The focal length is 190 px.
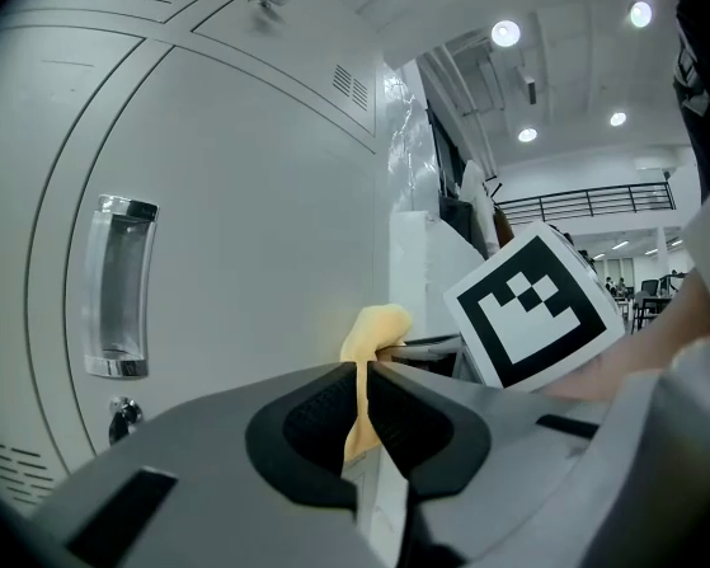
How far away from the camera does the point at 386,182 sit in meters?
0.249

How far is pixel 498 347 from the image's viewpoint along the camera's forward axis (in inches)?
3.02

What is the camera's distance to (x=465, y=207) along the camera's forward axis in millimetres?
839

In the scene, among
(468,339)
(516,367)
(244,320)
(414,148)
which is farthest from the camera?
(414,148)

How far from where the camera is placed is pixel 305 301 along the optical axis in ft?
0.535

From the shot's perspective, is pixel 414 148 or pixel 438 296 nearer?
pixel 438 296

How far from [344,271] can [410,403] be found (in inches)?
5.63

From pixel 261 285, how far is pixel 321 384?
0.091m

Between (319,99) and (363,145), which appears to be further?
(363,145)

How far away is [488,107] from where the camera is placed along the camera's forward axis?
2.609 m

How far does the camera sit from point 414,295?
0.223m

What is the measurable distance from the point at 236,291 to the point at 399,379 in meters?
0.116

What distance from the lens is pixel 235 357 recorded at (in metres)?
0.122

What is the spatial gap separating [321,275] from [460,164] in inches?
203.64

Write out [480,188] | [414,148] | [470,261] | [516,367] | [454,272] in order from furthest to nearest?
[480,188], [414,148], [470,261], [454,272], [516,367]

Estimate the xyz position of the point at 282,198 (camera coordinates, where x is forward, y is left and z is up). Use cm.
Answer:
(14.4, 6.0, 7.0)

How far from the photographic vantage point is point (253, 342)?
0.432 feet

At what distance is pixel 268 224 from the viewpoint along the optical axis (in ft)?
0.452

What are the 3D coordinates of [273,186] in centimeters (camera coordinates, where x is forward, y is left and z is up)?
(13.8, 6.7, 7.9)

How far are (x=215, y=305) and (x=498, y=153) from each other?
647.3 centimetres

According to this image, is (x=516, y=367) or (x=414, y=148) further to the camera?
(x=414, y=148)

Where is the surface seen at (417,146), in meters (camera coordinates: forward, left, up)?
(0.522, -0.204, 0.449)

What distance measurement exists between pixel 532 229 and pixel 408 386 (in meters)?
0.096
